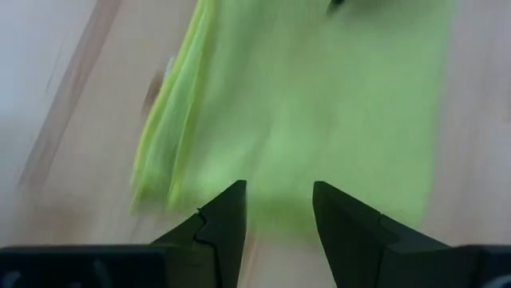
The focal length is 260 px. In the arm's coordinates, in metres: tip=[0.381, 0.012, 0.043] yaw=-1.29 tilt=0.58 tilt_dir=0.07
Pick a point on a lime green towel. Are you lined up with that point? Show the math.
Lime green towel: at (297, 101)
Where the gripper would land: (268, 194)
Error right in the image ~ 0.016 m
Error up in the image ~ 0.053 m
Image right, in the arm's axes = (cos(yaw), sin(yaw)) = (cos(-1.29), sin(-1.29)) = (0.277, -0.961)
Image up, in the arm's axes = (-sin(yaw), cos(yaw)) = (0.961, 0.277)
Move = error right * image right + error up * image up = 0.016 * (0.277, -0.961) + 0.053 * (0.961, 0.277) = (0.055, -0.001) m
Goal = tip + move = (0.381, 0.012) + (0.055, -0.001) = (0.436, 0.011) m
Length of the move = sqrt(0.055**2 + (-0.001)**2) = 0.055 m
Lined up (within 0.02 m)? 0.055 >= 0.02, so no
